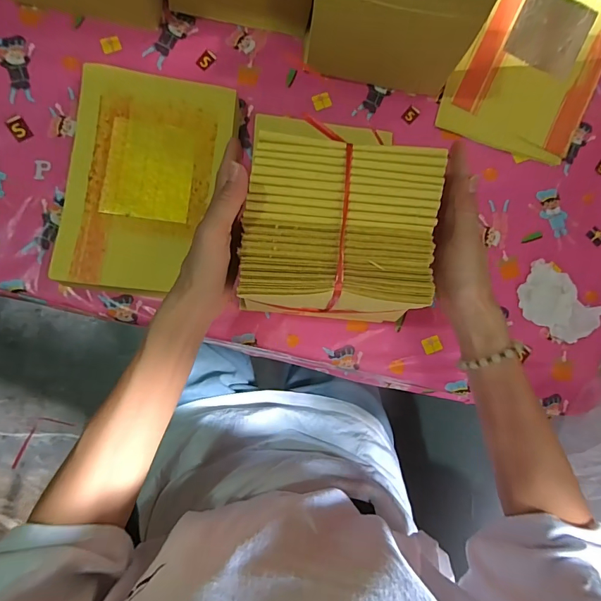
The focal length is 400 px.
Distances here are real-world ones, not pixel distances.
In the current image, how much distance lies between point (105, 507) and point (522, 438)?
349 mm

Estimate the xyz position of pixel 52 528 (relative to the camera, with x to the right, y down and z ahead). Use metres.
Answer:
(-0.178, 0.164, 0.286)

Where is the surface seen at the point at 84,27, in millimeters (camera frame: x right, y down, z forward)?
(-244, -308, 465)

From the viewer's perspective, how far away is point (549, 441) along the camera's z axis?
335mm

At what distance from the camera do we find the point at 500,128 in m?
0.479

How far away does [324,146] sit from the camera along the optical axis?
33.6 cm

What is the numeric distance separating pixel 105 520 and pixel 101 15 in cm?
51.6

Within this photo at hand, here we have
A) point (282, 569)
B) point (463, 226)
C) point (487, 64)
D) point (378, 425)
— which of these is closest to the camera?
point (282, 569)

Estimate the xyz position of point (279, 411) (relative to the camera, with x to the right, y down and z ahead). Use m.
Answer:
(-0.030, 0.162, 0.572)

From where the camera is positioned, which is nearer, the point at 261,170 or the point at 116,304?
the point at 261,170

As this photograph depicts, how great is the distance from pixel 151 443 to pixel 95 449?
0.135 feet

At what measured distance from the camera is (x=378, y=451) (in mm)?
566

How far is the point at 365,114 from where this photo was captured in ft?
1.558

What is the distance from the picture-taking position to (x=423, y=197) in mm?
340

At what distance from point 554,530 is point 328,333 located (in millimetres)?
266

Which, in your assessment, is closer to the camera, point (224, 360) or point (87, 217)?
point (87, 217)

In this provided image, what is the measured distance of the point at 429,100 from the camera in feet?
1.585

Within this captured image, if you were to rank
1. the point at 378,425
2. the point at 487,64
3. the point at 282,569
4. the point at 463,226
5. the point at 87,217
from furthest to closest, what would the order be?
1. the point at 378,425
2. the point at 487,64
3. the point at 87,217
4. the point at 463,226
5. the point at 282,569

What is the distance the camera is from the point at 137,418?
1.038ft

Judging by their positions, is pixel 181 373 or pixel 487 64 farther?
pixel 487 64

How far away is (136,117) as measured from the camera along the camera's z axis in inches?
17.02

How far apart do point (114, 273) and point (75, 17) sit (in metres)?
0.303

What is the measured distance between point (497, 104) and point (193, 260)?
423 mm
